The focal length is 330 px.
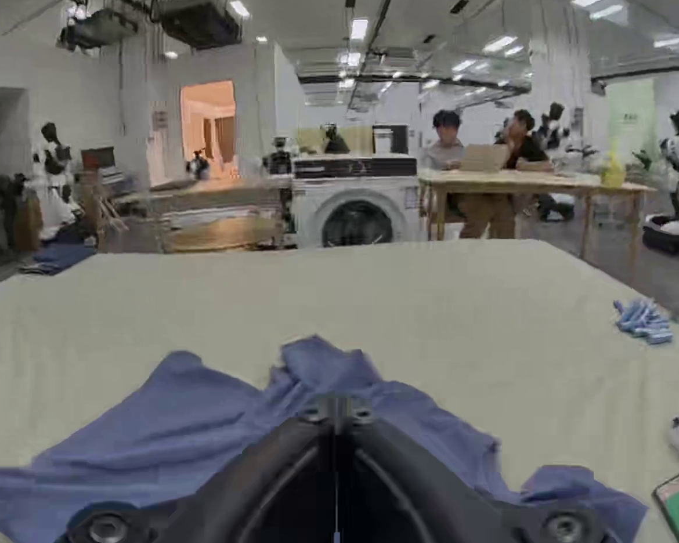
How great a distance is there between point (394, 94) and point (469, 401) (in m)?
7.981

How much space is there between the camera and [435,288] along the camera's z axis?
2.471ft

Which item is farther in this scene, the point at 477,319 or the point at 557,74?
the point at 557,74

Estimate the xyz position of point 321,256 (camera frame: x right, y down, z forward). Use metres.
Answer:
(-0.056, -0.047, 1.017)

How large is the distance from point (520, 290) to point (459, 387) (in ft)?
1.308

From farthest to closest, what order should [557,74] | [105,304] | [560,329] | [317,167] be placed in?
[557,74]
[317,167]
[105,304]
[560,329]

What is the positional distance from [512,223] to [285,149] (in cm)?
195.3

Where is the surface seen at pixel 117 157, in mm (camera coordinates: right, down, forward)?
(-4142, -2062, 4991)

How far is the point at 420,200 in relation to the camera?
5.012 ft

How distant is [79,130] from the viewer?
395.5cm

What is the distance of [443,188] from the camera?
1472 mm

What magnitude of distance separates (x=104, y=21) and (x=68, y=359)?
583.0 centimetres

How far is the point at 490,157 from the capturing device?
1.853m

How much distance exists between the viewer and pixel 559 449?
0.299 meters

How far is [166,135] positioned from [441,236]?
610.9 cm

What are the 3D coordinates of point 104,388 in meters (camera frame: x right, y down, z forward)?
(-0.367, 0.190, 0.414)

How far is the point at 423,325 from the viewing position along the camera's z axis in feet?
1.967

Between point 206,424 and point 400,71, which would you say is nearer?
point 206,424

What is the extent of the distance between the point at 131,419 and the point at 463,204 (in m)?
2.049

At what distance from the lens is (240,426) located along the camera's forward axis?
1.170 ft

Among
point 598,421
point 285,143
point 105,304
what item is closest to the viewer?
point 598,421

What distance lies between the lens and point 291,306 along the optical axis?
0.692 metres

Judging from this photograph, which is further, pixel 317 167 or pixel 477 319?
pixel 317 167
